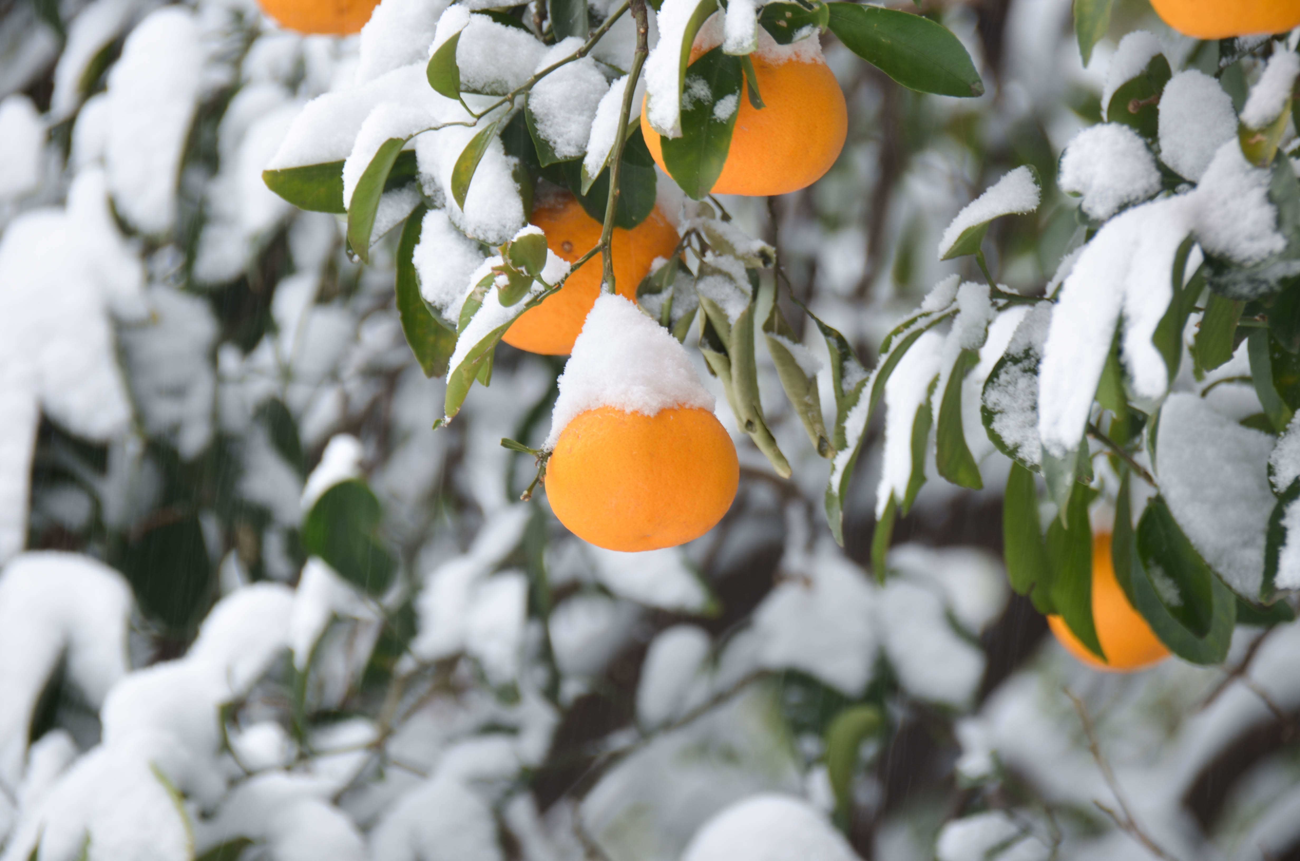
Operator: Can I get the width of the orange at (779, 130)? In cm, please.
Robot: About 6.7 cm.
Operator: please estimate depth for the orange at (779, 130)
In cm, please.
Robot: Close to 43.3 cm.
